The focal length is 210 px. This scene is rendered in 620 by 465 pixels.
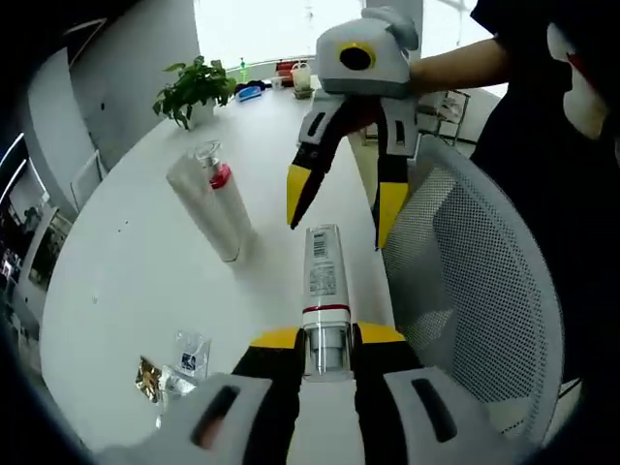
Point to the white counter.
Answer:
(126, 291)

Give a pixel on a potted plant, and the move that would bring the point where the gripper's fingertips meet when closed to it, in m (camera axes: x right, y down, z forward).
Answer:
(194, 89), offset (-0.480, -0.622, 0.441)

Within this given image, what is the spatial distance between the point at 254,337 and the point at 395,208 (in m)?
0.223

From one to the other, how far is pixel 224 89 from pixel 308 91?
0.385 meters

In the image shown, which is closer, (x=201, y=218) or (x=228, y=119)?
(x=201, y=218)

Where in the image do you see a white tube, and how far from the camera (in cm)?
[208,205], 19.7 cm

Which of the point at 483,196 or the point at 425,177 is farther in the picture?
the point at 425,177

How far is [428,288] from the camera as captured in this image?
248mm

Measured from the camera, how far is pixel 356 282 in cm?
27.4

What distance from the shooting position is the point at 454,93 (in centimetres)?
154.9

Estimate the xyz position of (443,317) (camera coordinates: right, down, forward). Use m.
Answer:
(0.166, 0.110, 0.210)

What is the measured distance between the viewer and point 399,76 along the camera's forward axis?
111 mm

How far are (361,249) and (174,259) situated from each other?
1.067 ft

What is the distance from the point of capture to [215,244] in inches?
9.04

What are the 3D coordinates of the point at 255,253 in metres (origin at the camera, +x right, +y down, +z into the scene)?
(-0.093, 0.033, 0.310)

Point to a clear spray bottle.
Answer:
(324, 291)

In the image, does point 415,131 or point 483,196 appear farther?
point 483,196

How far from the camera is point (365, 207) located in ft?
1.182

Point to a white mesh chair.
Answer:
(475, 281)

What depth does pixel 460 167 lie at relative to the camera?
202 millimetres

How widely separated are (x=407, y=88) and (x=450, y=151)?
0.138m

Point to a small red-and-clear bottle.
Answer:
[215, 164]

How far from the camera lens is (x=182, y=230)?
0.347 metres
